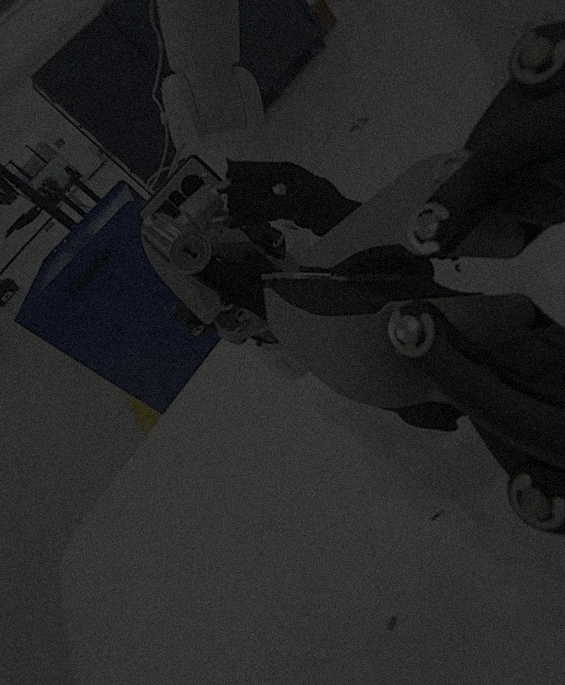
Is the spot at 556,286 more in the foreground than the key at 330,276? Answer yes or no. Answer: no
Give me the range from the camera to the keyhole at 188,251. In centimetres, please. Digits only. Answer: 20
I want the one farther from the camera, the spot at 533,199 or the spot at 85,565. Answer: spot at 85,565
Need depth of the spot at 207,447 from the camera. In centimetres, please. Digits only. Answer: 65
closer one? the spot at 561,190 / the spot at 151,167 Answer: spot at 561,190
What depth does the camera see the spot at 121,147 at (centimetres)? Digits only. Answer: 364
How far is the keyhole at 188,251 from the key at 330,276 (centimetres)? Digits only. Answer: 10
